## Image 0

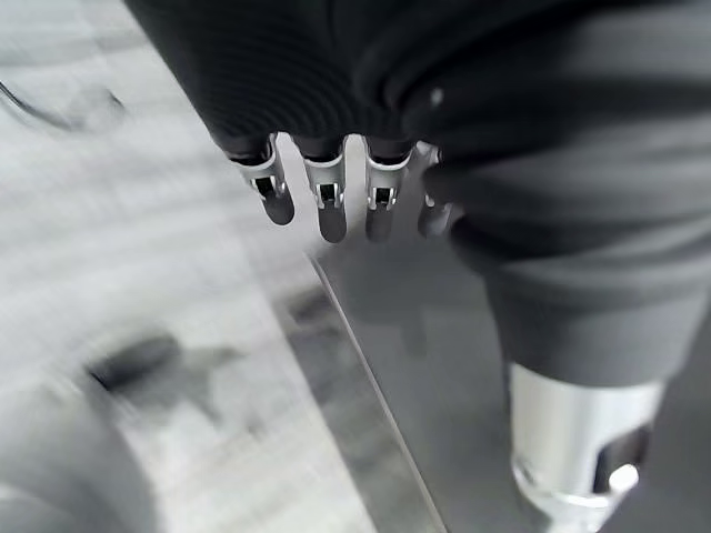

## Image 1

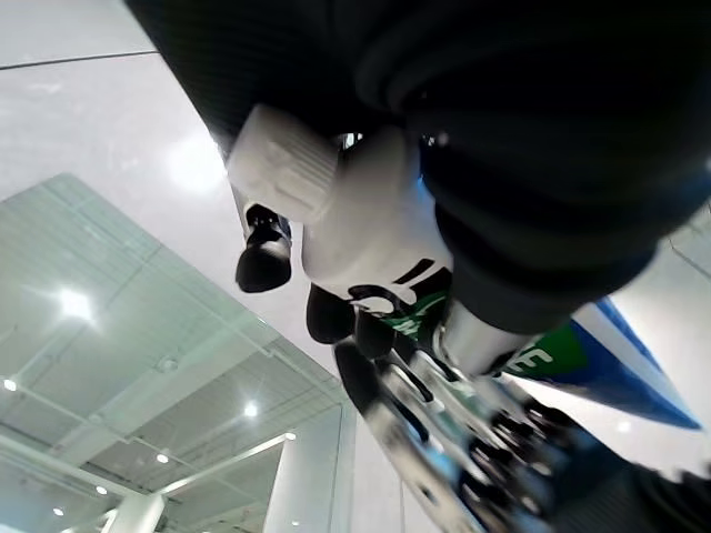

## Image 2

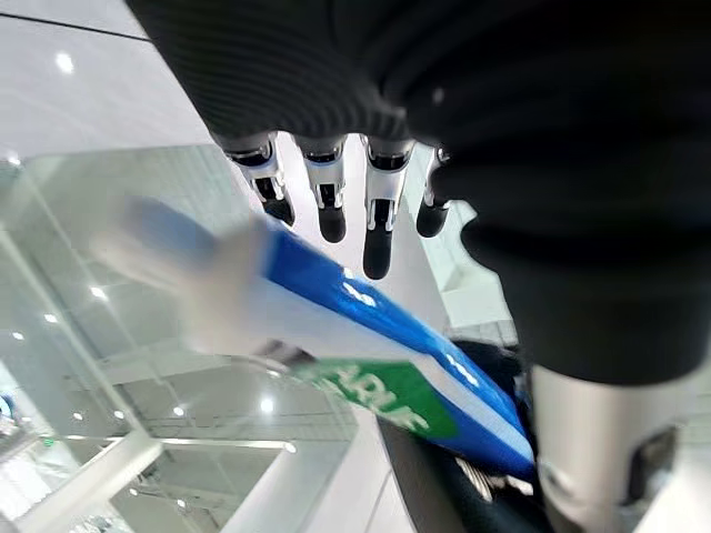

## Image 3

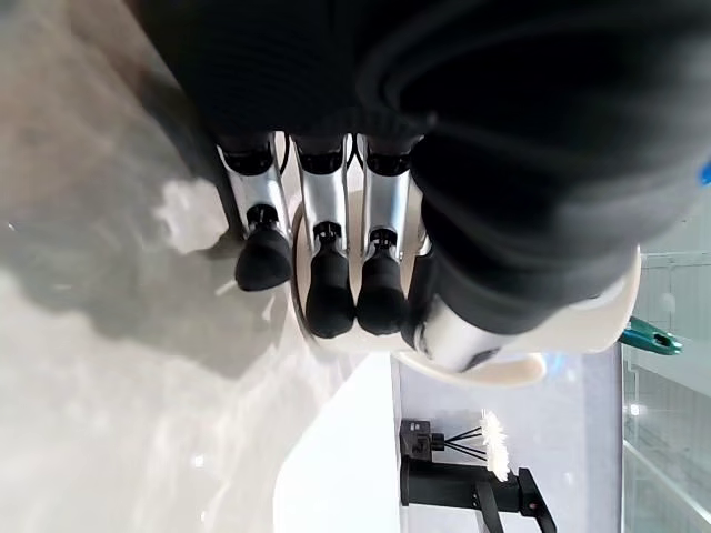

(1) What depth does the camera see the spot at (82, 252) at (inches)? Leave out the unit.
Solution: 3.3
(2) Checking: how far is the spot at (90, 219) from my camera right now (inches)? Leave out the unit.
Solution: 3.4
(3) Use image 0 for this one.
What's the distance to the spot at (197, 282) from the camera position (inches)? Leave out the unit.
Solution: 20.9
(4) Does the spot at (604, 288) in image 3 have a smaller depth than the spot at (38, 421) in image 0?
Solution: yes
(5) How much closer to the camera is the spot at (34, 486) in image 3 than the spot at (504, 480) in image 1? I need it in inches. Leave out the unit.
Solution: 2.4
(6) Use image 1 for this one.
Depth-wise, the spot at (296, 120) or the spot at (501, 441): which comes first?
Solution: spot at (296, 120)
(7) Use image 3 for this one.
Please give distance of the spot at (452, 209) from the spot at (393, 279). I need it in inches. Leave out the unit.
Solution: 2.7
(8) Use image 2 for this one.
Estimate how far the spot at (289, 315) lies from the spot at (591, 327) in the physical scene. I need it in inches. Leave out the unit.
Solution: 2.4
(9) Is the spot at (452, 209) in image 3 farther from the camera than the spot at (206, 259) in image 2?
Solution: no
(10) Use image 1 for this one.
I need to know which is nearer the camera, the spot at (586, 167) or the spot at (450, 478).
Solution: spot at (586, 167)
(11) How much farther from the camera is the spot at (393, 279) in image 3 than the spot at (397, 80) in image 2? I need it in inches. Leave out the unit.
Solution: 3.4
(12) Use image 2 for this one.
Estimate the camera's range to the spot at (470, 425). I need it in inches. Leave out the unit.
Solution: 3.8
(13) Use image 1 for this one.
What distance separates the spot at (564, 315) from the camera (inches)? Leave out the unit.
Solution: 2.7
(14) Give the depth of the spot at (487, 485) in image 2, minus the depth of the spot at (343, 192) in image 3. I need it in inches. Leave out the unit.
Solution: -1.1
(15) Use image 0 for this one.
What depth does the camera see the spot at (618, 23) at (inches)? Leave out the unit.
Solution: 1.5
